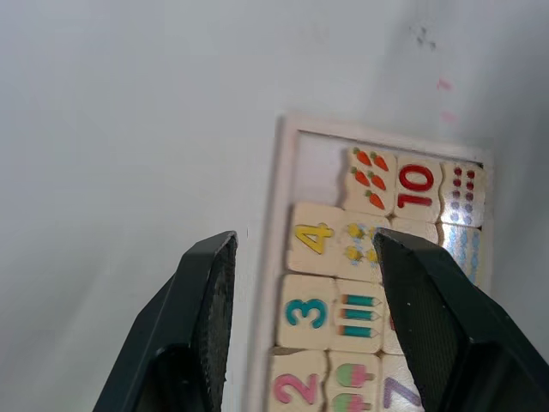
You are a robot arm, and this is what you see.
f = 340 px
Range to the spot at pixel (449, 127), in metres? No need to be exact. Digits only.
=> 0.20
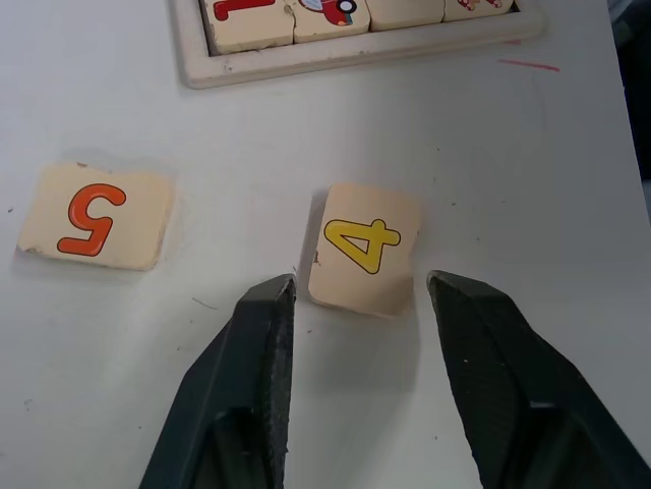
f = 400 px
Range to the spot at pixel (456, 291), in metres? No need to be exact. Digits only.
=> 0.09
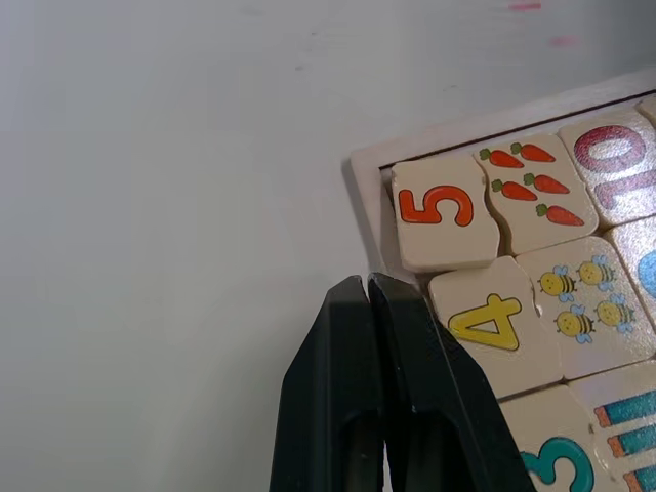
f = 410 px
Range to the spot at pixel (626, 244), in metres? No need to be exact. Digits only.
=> 0.11
